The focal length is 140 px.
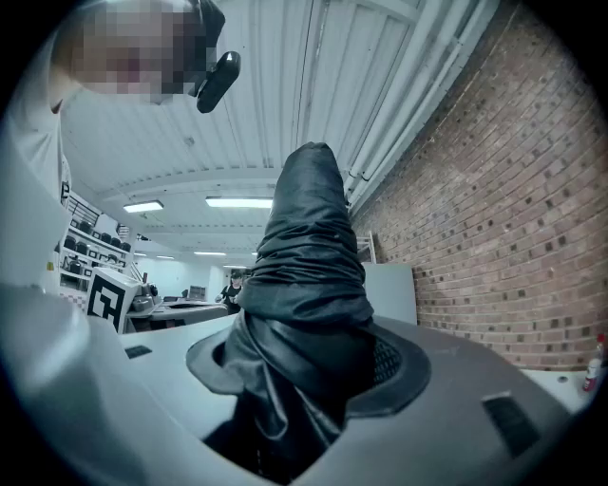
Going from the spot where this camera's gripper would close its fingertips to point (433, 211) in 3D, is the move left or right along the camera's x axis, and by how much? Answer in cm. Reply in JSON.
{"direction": "right", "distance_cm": 100.9}

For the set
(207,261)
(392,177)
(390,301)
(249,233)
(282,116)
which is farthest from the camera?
(207,261)

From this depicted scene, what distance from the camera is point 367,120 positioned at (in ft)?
3.853

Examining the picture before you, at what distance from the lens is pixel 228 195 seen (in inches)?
89.72

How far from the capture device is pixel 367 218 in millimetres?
1938

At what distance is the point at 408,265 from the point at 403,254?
0.710ft

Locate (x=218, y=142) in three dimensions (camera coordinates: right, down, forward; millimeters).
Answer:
(-1046, -1182, 1360)

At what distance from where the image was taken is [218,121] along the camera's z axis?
1112 millimetres

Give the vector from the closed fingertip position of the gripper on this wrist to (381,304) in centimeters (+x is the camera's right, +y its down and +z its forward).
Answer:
(55.3, 40.0, 80.7)

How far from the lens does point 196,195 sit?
2.161 metres

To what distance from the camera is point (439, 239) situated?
2.761 ft

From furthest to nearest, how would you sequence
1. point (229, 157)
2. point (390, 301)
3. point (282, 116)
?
point (229, 157), point (282, 116), point (390, 301)

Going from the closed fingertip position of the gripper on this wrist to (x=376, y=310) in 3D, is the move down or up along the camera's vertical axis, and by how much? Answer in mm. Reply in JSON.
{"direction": "down", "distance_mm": 437}

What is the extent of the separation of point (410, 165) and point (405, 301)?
1216mm

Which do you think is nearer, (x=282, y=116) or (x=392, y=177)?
(x=282, y=116)

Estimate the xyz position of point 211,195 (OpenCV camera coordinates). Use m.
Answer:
(-1.677, -0.828, 2.226)

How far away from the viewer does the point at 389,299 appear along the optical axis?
933 mm

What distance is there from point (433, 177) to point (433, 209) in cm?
25.4

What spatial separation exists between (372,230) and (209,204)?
2.339m

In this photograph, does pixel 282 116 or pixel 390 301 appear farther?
pixel 282 116

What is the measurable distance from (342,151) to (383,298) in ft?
5.535

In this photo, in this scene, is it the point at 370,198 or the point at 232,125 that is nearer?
the point at 232,125

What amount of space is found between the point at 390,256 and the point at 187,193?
3271 millimetres

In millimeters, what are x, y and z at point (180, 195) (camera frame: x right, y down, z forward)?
(-2321, -860, 2087)

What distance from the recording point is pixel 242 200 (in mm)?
1837

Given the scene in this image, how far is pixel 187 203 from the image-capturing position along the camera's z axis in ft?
7.743

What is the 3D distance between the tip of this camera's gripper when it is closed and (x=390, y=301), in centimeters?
111.7
